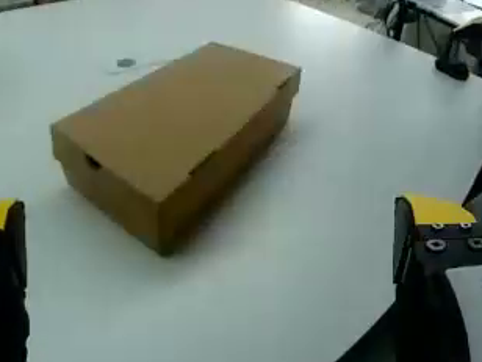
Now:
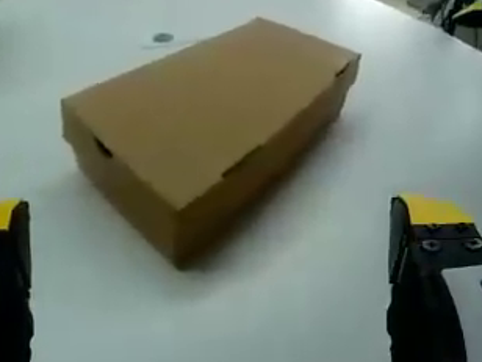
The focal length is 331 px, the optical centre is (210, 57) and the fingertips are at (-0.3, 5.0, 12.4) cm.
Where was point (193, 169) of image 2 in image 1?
[166, 169]
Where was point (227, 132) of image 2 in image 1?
[191, 140]
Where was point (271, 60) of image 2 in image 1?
[223, 80]
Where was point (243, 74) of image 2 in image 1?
[200, 93]
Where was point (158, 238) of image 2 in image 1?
[142, 232]
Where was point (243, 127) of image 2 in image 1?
[201, 135]
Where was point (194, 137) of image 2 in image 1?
[165, 146]
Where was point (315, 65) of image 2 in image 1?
[260, 80]
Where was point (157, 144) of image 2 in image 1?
[136, 154]
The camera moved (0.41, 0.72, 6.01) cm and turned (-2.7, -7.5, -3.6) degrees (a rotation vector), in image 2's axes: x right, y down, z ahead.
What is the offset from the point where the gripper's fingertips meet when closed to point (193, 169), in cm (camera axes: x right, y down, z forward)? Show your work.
In image 1: (166, 169)
Lens distortion: too large to triangulate
Depth by eye ≈ 21.0 cm
Right of the camera ≈ -1.2 cm
Down from the camera ≈ 7.4 cm
Offset = (right, down, depth) - fingertips = (-1.2, 7.4, 21.0) - (-0.3, 5.0, 12.4) = (-0.9, 2.4, 8.6) cm
Between the fingers? no
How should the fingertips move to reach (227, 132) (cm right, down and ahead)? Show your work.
In image 1: (191, 140)
Lens distortion: small
Without the rotation = (191, 140) rotated by (2.7, 7.5, 3.6) degrees = (230, 124)
Parallax in y = 124 - 132 = -8 px, too small to triangulate
Depth by eye ≈ 24.5 cm
Right of the camera ≈ 1.3 cm
Down from the camera ≈ 5.7 cm
Offset = (right, down, depth) - fingertips = (1.3, 5.7, 24.5) - (-0.3, 5.0, 12.4) = (1.6, 0.7, 12.1) cm
Between the fingers? no
